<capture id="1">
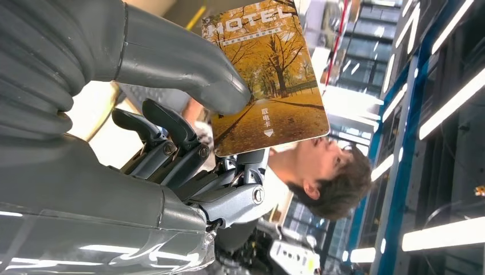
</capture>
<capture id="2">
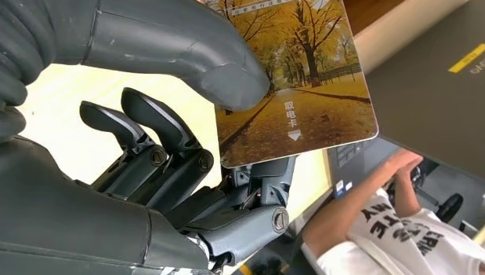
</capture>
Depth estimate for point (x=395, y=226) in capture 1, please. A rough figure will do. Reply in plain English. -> About 3.6 m.
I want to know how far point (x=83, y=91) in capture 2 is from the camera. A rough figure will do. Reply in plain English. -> The depth is 0.3 m.
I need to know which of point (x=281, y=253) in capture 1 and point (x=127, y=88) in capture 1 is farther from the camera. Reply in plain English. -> Point (x=281, y=253) in capture 1 is further.
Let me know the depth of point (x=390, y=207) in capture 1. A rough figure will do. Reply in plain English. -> About 3.6 m.
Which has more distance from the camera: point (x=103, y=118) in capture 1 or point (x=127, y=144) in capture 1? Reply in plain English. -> Point (x=127, y=144) in capture 1 is further away.
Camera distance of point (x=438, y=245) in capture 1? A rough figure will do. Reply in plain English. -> It's about 2.4 m away.
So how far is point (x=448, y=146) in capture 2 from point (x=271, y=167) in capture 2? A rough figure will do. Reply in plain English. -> Roughly 0.3 m.
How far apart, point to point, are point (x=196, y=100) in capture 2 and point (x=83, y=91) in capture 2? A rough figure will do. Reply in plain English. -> roughly 0.1 m
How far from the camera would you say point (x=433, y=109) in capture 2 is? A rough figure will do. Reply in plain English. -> 0.4 m or so.
